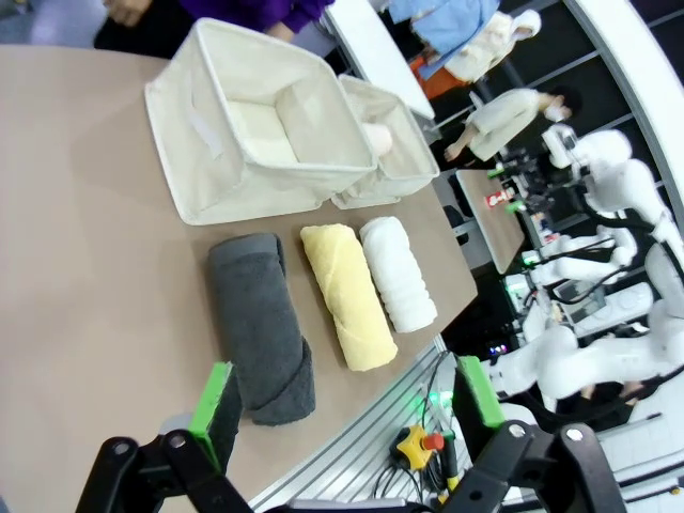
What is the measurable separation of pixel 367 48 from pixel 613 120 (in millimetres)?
3575

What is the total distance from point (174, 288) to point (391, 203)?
1.922ft

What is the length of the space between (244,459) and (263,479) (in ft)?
0.114

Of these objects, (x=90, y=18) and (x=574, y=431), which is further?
(x=90, y=18)

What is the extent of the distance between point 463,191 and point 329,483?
1.707 metres

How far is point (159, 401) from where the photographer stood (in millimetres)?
333

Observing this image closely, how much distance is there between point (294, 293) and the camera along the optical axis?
1.759ft

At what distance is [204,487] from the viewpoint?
78 millimetres

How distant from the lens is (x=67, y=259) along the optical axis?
12.09 inches

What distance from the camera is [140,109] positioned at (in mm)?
431

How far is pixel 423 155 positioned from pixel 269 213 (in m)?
0.463

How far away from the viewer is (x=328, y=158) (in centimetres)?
61.9

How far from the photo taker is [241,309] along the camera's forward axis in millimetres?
390

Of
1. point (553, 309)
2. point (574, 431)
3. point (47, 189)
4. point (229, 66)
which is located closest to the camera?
point (574, 431)

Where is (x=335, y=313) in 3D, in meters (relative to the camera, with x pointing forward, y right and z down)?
(0.548, -0.009, 0.073)

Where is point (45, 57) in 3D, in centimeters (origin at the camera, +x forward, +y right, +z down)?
(32.8, -36.7, -25.5)

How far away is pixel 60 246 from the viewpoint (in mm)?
304

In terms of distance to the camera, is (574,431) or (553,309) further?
(553,309)

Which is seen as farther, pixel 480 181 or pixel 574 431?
pixel 480 181

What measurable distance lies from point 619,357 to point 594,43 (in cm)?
407.6

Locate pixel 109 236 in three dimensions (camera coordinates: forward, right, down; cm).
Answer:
(35.1, -23.9, -2.7)

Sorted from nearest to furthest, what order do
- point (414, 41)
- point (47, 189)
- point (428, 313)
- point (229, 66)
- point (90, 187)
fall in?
point (47, 189) → point (90, 187) → point (229, 66) → point (428, 313) → point (414, 41)

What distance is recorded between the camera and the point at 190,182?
1.380 feet
